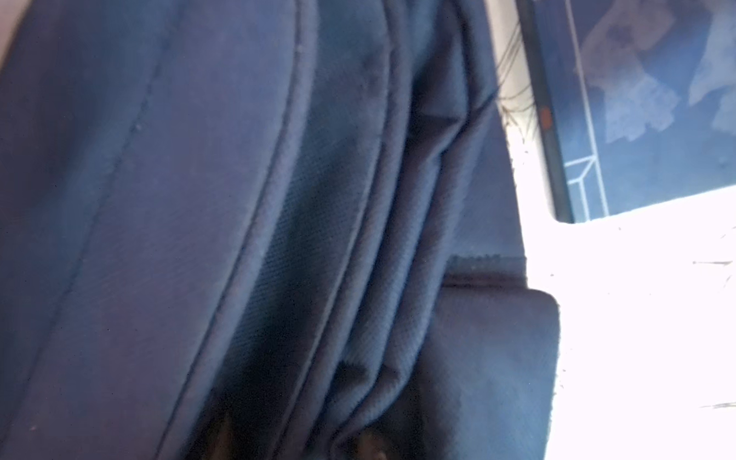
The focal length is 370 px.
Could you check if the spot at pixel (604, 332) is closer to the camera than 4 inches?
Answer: No
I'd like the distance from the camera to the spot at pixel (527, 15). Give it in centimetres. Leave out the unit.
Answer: 13.1
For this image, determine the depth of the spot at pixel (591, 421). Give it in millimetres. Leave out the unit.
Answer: 156
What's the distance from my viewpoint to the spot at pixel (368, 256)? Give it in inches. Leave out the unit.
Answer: 3.5
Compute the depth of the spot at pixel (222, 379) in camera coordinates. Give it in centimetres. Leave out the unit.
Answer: 8.6
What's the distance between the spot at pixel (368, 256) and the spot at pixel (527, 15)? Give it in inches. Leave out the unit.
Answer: 3.7
